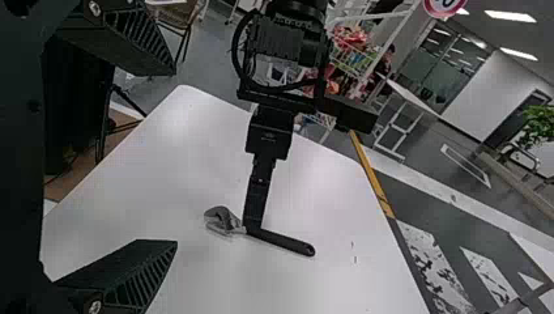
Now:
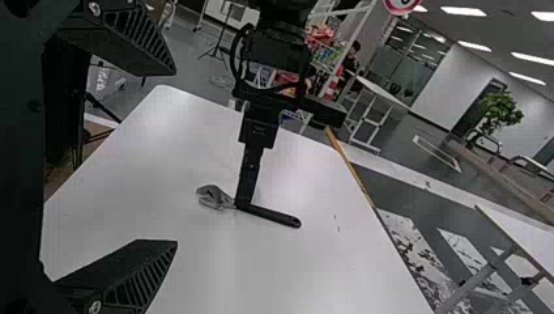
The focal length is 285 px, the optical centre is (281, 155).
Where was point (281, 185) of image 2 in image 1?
[297, 204]
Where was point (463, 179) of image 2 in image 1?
[492, 196]
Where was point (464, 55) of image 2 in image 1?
[506, 63]
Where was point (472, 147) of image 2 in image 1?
[505, 161]
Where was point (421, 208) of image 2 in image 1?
[444, 224]
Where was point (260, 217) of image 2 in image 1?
[271, 244]
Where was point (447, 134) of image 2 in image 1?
[479, 145]
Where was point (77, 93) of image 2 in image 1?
[104, 84]
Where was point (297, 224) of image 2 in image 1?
[310, 252]
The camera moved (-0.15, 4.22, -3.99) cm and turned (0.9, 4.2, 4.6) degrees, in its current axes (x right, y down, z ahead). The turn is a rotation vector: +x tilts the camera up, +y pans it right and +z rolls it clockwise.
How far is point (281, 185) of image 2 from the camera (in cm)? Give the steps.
Same point in image 1: (297, 204)
Lens distortion: small
Corrected for the turn = (297, 204) rotated by (-0.9, -4.2, -4.6) degrees = (280, 208)
Parallax in y = 208 − 185 = 23 px
Pixels from centre = 208 − 155 = 53 px
Depth = (focal length × move down − pixels from centre × move ahead) / parallax = (285 × 4.22 − 53 × (-3.99)) / 23 = (1202.7 − (-211.47)) / 23 = 1414.17 / 23 = 61.5 cm
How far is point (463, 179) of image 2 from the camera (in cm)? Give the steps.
Same point in image 1: (492, 196)
Lens distortion: small
Corrected for the turn = (492, 196) rotated by (-0.9, -4.2, -4.6) degrees = (464, 183)
Parallax in y = 183 − 179 = 4 px, too small to triangulate
Estimated depth ≈ 477.9 cm
